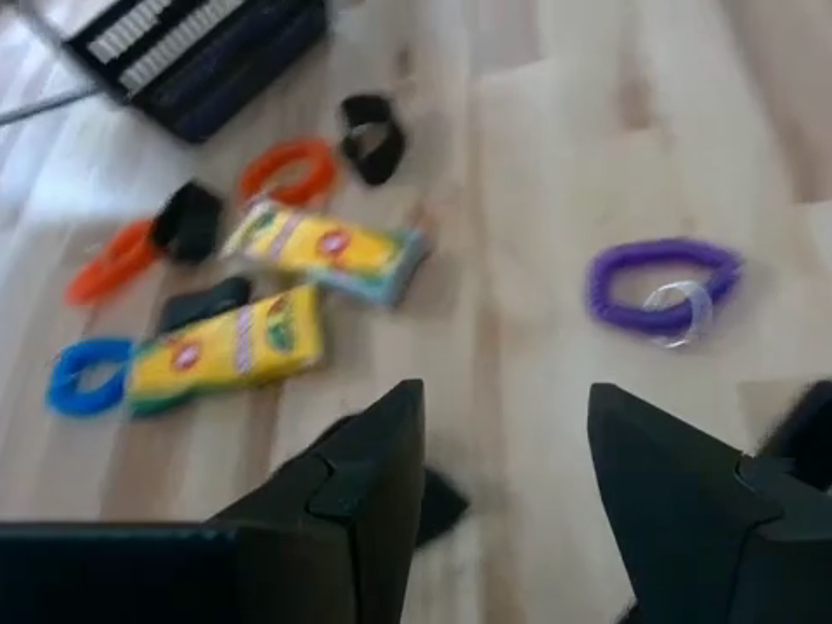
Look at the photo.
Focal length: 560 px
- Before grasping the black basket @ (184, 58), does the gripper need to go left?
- yes
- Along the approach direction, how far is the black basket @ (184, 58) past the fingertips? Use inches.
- Estimated 9.6 inches.
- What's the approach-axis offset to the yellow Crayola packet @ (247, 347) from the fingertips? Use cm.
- About 12.7 centimeters along the axis.
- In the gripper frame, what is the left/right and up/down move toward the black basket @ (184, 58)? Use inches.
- Move 6.3 inches left and 3.3 inches up.
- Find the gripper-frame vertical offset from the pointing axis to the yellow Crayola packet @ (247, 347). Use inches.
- Shift 1.6 inches down.
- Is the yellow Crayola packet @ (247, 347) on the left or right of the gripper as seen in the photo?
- From what I can see, left.
